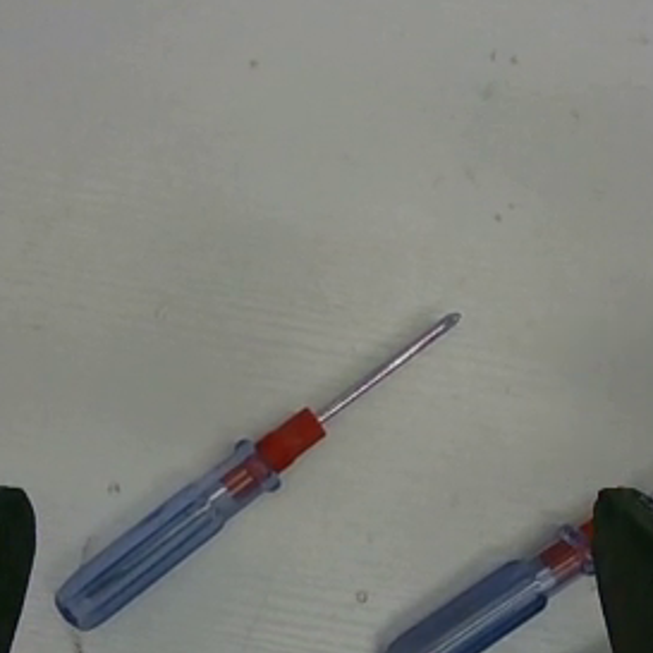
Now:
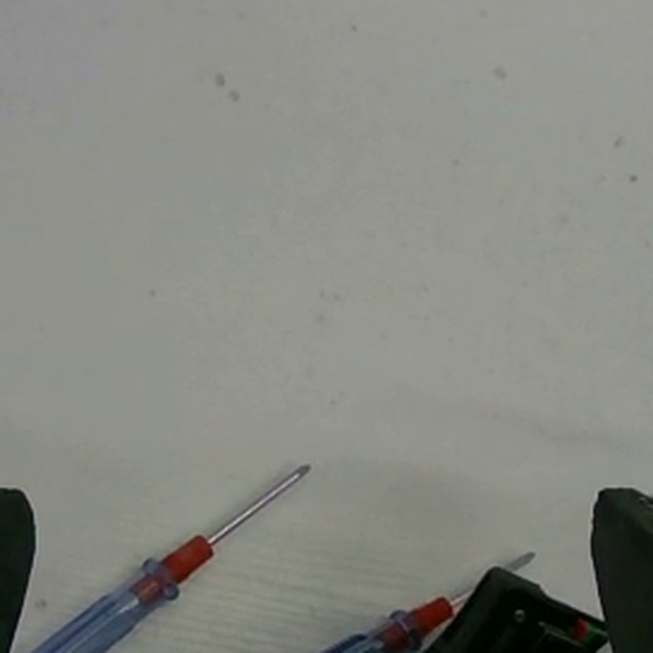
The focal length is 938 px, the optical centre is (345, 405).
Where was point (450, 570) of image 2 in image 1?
[646, 450]
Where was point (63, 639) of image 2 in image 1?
[138, 539]
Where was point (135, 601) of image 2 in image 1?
[225, 494]
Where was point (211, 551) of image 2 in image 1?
[322, 431]
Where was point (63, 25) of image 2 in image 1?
out of view
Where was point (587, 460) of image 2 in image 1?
out of view
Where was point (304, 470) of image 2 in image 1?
[452, 319]
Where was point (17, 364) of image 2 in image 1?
[71, 174]
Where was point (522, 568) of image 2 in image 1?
out of view
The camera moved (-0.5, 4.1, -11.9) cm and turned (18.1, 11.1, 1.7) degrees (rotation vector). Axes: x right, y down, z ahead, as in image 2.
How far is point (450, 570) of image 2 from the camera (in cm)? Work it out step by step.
Same point in image 1: (646, 450)
Lens distortion: small
Without the rotation = (646, 450) rotated by (-18.1, -11.1, -1.7) degrees = (472, 747)
Shift in y = 747 - 570 = 177 px
Pixels from centre = 747 - 405 = 342 px
Depth = (focal length × move down - pixels from centre × move ahead) / shift = (938 × 4.1 - 342 × (-11.9)) / 177 = (3845.8 - (-4069.8)) / 177 = 7915.6 / 177 = 44.7 cm
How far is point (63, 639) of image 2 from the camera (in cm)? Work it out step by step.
Same point in image 1: (138, 539)
Lens distortion: small
Without the rotation = (138, 539) rotated by (-18.1, -11.1, -1.7) degrees = (-91, 901)
Shift in y = 901 - 639 = 262 px
Pixels from centre = 901 - 405 = 496 px
Depth = (focal length × move down - pixels from centre × move ahead) / shift = (938 × 4.1 - 496 × (-11.9)) / 262 = (3845.8 - (-5902.4)) / 262 = 9748.2 / 262 = 37.2 cm
